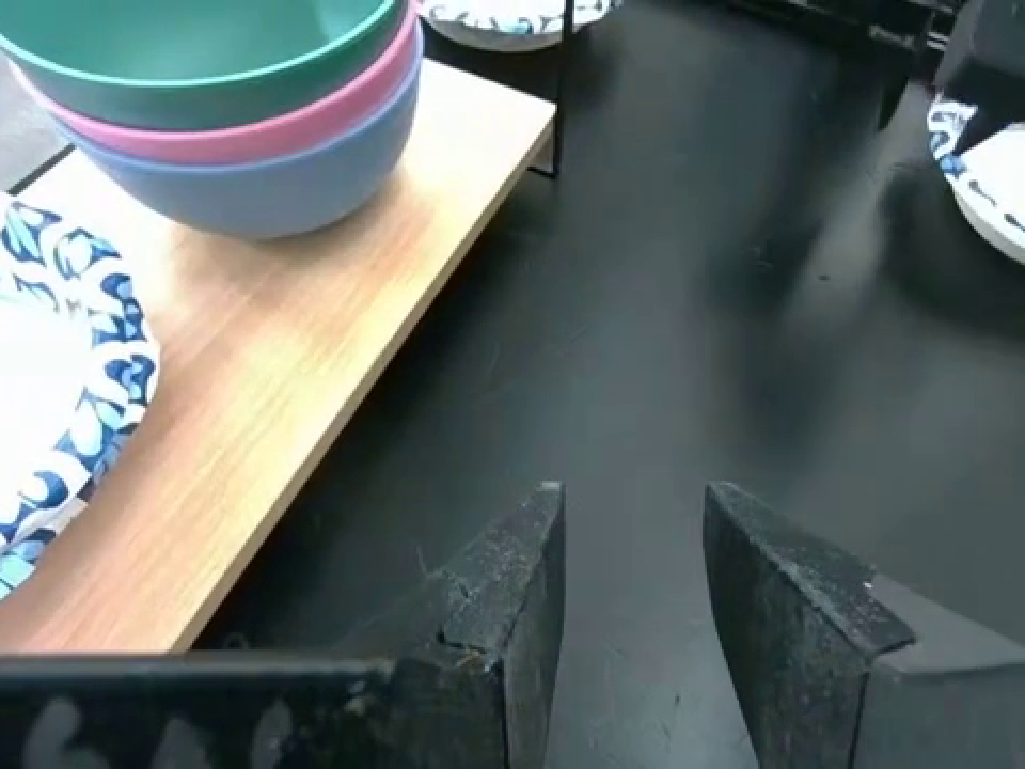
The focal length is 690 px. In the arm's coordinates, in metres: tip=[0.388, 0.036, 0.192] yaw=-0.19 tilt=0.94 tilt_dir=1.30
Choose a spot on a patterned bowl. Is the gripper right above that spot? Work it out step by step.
Patterned bowl: pixel (20, 342)
Spot straight below the gripper: (555, 708)
Error right in the picture ≈ -0.215 m
Error up in the picture ≈ 0.119 m
Picture right, in the arm's axes = (cos(yaw), sin(yaw)) = (cos(-0.19), sin(-0.19)) = (0.982, -0.189)
Picture up, in the arm's axes = (-sin(yaw), cos(yaw)) = (0.189, 0.982)
Move = error right · picture right + error up · picture up = -0.215 · (0.982, -0.189) + 0.119 · (0.189, 0.982) = (-0.189, 0.157) m
Target = tip + move = (0.388, 0.036) + (-0.189, 0.157) = (0.199, 0.193) m
Length of the move = √((-0.189)² + 0.157²) = 0.246 m
Lined up (within 0.02 m)? 0.246 ≥ 0.02, so no
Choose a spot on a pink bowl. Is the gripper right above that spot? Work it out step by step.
Pink bowl: pixel (285, 135)
Spot straight below the gripper: (555, 708)
Error right in the picture ≈ -0.102 m
Error up in the picture ≈ 0.155 m
Picture right, in the arm's axes = (cos(yaw), sin(yaw)) = (cos(-0.19), sin(-0.19)) = (0.982, -0.189)
Picture up, in the arm's axes = (-sin(yaw), cos(yaw)) = (0.189, 0.982)
Move = error right · picture right + error up · picture up = -0.102 · (0.982, -0.189) + 0.155 · (0.189, 0.982) = (-0.071, 0.171) m
Target = tip + move = (0.388, 0.036) + (-0.071, 0.171) = (0.317, 0.207) m
Length of the move = √((-0.071)² + 0.171²) = 0.185 m
Lined up (within 0.02 m)? 0.185 ≥ 0.02, so no
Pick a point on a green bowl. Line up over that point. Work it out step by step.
Green bowl: pixel (167, 65)
Spot straight below the gripper: (555, 708)
Error right in the picture ≈ -0.174 m
Error up in the picture ≈ 0.229 m
Picture right, in the arm's axes = (cos(yaw), sin(yaw)) = (cos(-0.19), sin(-0.19)) = (0.982, -0.189)
Picture up, in the arm's axes = (-sin(yaw), cos(yaw)) = (0.189, 0.982)
Move = error right · picture right + error up · picture up = -0.174 · (0.982, -0.189) + 0.229 · (0.189, 0.982) = (-0.128, 0.258) m
Target = tip + move = (0.388, 0.036) + (-0.128, 0.258) = (0.260, 0.294) m
Length of the move = √((-0.128)² + 0.258²) = 0.288 m
Lined up before moving (within 0.02 m)? 0.288 ≥ 0.02, so no
